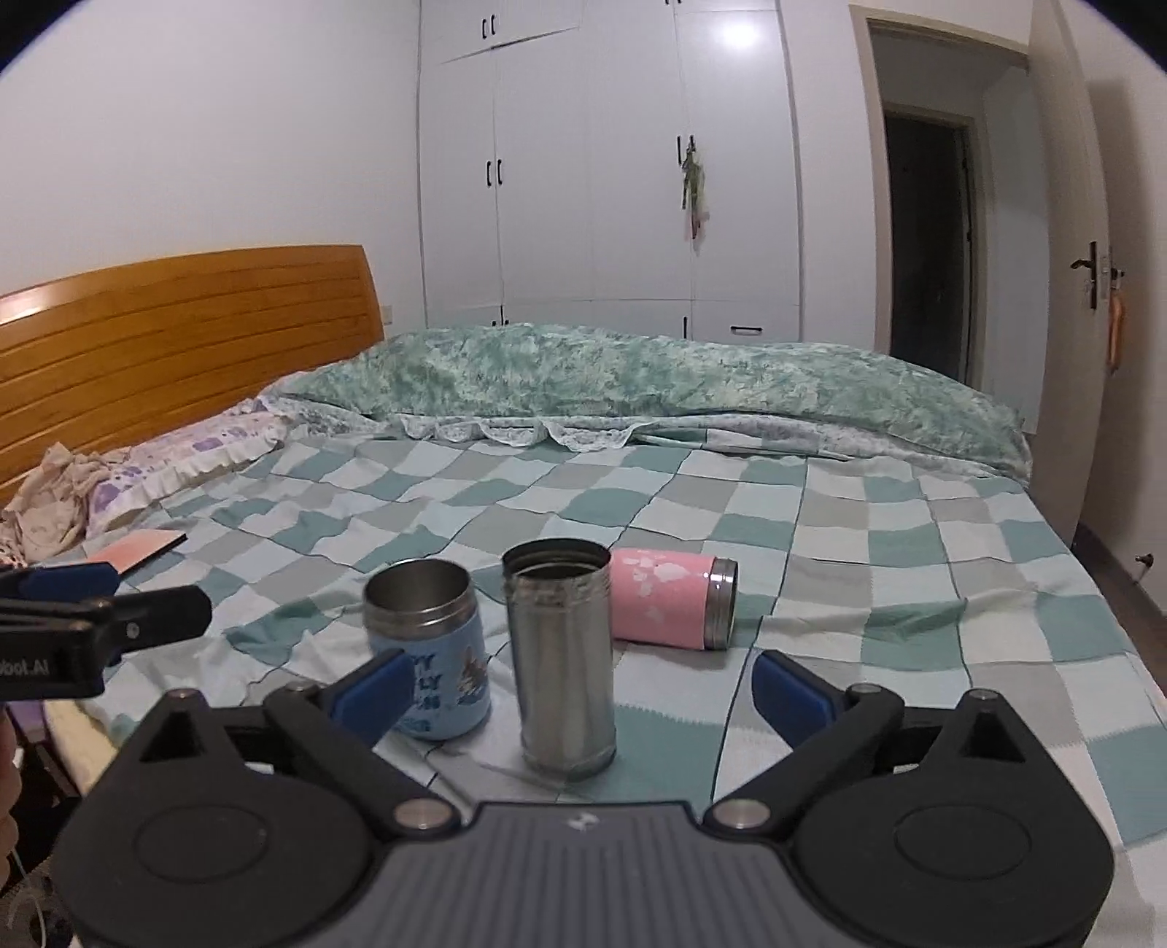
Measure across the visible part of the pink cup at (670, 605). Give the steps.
True size ≈ 7.7 cm
Edge pixels: (667, 646), (676, 552)
Size in pixels = √((676 - 667)² + (646 - 552)²) = 94 px
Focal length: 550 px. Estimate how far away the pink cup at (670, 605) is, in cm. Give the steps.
Distance from the camera = focal length · true size / size in pixels = 550 · 7.7 / 94 = 45.1 cm
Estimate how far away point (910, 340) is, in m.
2.91
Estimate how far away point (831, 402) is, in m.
0.87
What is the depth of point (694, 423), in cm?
93.4
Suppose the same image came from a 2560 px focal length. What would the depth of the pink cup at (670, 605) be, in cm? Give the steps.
Distance from the camera = focal length · true size / size in pixels = 2560 · 7.7 / 94 = 209.7 cm
